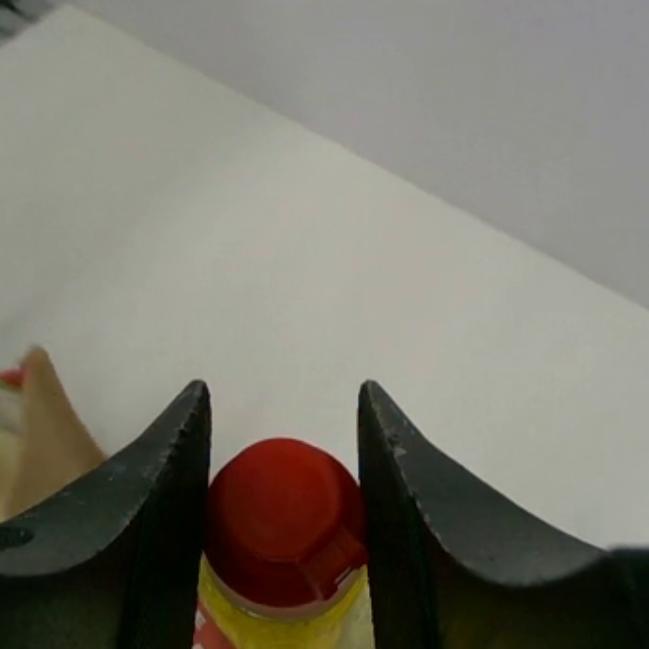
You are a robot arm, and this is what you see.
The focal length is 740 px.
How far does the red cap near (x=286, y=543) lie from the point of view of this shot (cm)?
The red cap near (x=286, y=543) sits about 11.4 cm away.

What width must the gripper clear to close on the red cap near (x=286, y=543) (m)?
I'd estimate 0.025 m.

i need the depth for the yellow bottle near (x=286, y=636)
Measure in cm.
About 13.0 cm from the camera.

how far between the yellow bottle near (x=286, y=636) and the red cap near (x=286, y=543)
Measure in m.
Roughly 0.027 m in a straight line.

